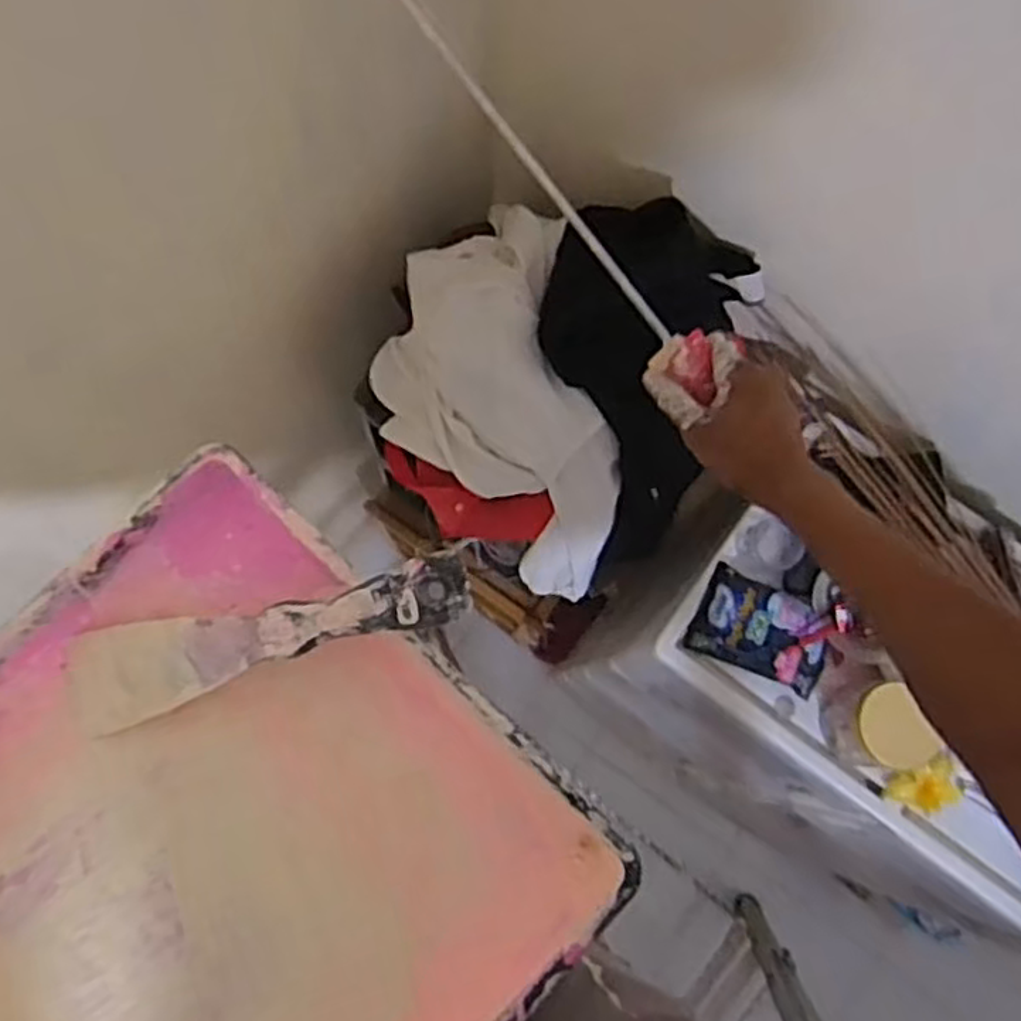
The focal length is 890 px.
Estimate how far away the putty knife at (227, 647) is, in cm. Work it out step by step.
Edges: (71, 693), (462, 563)
Actual size across the view ≈ 18.6 cm
Apparent size = sqrt((462 - 71)^2 + (693 - 563)^2) = 412 px
Depth = focal length * actual size / apparent size = 890 * 18.6 / 412 = 40.2 cm
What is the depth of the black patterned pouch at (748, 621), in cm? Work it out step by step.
Edges: (699, 603), (826, 663)
Actual size across the view ≈ 16.4 cm
Apparent size = sqrt((826 - 699)^2 + (663 - 603)^2) = 140 px
Depth = focal length * actual size / apparent size = 890 * 16.4 / 140 = 104.3 cm
